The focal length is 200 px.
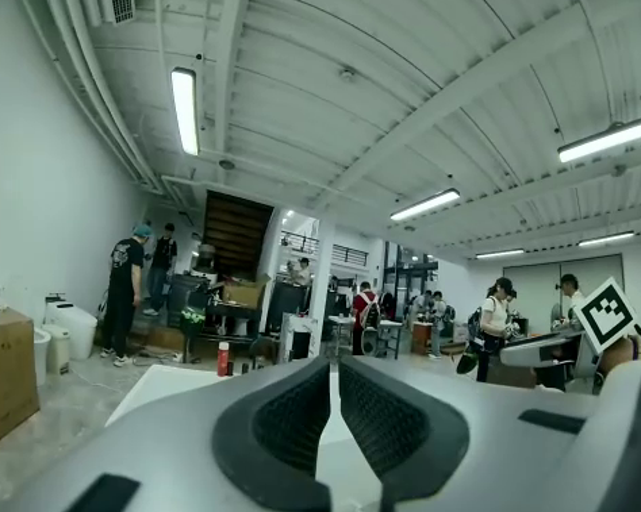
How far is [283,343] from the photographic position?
2991mm

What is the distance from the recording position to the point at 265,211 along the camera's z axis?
13.078ft

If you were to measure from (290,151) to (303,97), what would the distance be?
0.875 meters

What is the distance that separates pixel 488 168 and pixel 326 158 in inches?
81.20

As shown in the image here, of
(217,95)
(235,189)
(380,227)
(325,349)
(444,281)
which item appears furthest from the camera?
(444,281)

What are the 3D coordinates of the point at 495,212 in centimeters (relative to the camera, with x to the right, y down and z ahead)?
(305.0, -77.7, 286.0)

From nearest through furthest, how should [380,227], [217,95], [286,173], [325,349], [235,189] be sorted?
1. [217,95]
2. [286,173]
3. [235,189]
4. [325,349]
5. [380,227]

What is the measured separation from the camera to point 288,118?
6.286ft

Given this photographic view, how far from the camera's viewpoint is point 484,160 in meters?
1.853

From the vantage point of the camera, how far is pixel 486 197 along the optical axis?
2521 mm

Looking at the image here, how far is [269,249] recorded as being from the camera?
3.795 m

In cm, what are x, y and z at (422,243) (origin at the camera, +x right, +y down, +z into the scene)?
(248.0, -30.5, 463.9)

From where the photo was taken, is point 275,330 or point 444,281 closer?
point 275,330

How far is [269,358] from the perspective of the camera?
310.4 centimetres

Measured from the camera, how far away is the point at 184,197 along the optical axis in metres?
3.634

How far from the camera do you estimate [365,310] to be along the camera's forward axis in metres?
3.217

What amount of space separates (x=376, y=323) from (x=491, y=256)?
3449 mm

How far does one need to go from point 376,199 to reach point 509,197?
2.062m

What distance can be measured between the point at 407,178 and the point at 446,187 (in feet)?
1.979

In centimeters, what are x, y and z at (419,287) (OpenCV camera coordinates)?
(261.4, 81.8, 500.4)

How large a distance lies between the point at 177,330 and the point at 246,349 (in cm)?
109.8

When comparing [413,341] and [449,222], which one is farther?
[413,341]
